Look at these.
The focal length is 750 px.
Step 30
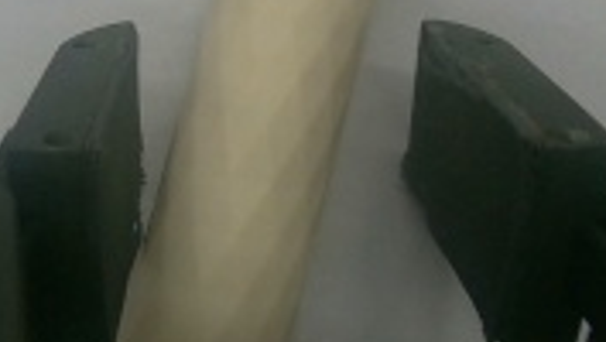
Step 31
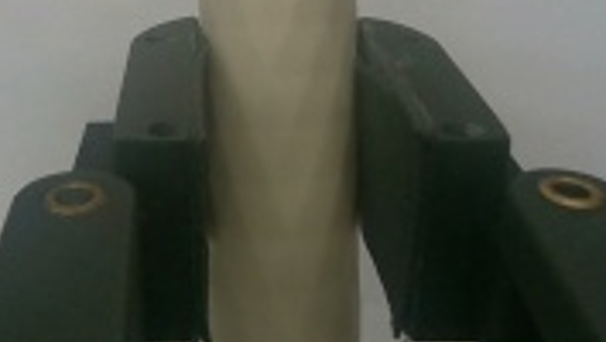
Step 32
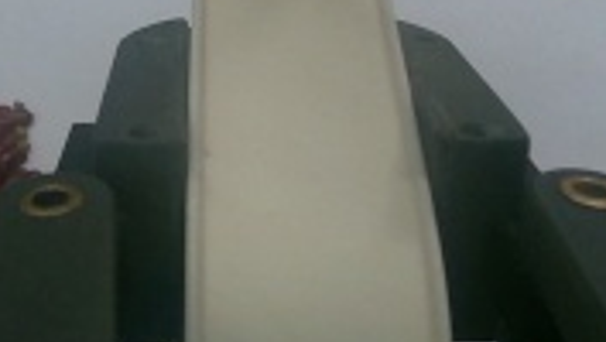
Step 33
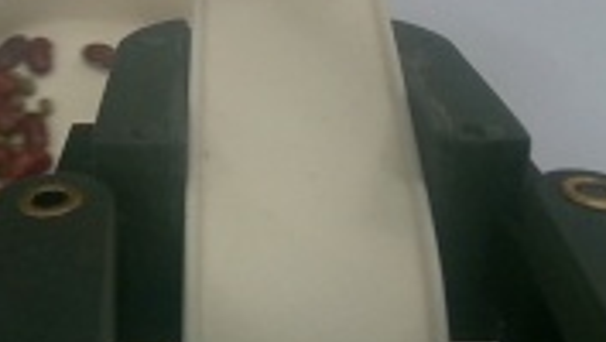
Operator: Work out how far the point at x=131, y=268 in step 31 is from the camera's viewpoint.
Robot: 2.5 inches
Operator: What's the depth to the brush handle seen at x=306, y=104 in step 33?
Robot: 3.4 inches
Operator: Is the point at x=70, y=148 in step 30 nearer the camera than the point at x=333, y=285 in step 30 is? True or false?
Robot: true
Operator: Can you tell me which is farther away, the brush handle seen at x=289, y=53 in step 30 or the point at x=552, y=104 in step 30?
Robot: the brush handle seen at x=289, y=53 in step 30
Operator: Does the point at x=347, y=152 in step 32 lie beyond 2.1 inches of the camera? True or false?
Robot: true
